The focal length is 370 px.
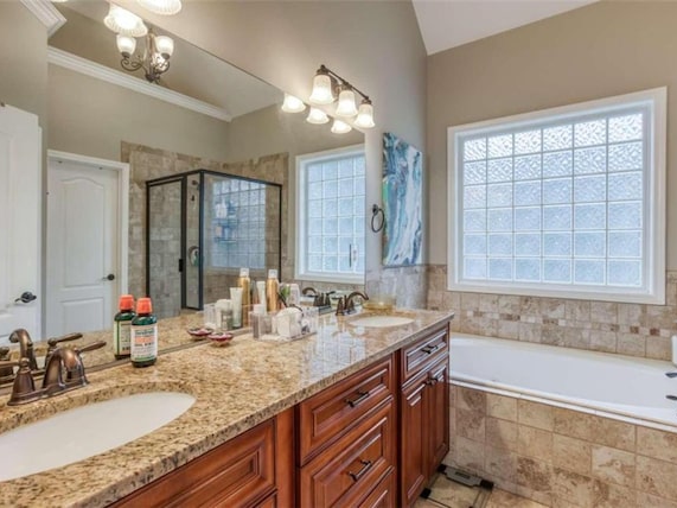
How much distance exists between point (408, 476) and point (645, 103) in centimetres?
280

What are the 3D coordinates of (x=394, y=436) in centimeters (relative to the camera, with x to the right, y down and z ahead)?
(23, 74, 152)

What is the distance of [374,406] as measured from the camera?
53.8 inches

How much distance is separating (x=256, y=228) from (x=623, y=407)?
1.94 meters

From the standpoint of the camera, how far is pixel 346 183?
2324mm

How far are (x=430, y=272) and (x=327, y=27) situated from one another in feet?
6.83

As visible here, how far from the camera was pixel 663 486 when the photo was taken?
1651 mm

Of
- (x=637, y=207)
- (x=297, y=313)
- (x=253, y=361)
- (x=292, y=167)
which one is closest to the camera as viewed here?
(x=253, y=361)

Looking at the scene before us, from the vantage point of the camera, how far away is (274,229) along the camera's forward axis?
6.06 ft

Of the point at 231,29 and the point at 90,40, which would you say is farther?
the point at 231,29

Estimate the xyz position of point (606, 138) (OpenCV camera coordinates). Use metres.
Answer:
(1.93, -0.83, 2.67)

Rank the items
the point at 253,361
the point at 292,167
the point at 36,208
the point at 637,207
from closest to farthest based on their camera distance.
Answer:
the point at 36,208 < the point at 253,361 < the point at 292,167 < the point at 637,207

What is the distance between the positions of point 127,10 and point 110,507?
142 centimetres

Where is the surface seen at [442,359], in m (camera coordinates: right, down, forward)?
(0.57, 0.57, 2.03)

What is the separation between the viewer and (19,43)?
959mm

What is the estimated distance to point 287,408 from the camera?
957 mm

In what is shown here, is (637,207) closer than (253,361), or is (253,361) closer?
(253,361)

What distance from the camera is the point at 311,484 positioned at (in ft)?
3.41

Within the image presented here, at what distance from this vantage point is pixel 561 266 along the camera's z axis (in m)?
2.84

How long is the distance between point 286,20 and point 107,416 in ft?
6.18

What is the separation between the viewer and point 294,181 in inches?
77.6

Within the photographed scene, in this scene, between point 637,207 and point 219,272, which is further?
point 637,207

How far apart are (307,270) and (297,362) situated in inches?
34.3
